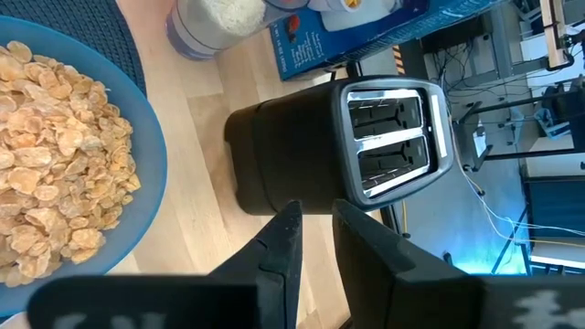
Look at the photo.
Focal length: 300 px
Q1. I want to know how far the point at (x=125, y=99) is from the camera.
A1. 23.5 cm

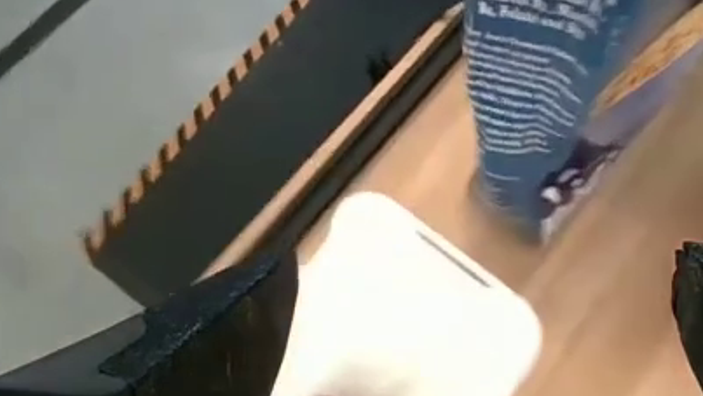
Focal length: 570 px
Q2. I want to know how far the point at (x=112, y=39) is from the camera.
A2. 151.9 cm

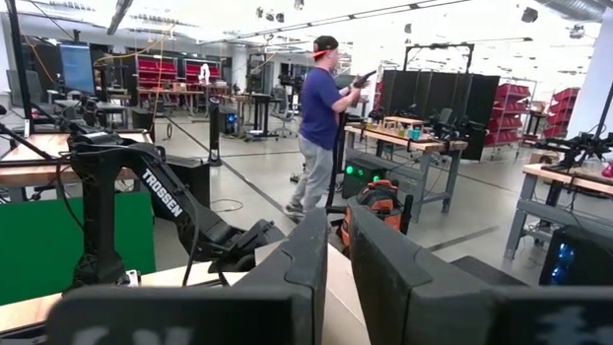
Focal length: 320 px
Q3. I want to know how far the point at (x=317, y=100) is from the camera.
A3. 246.9 cm

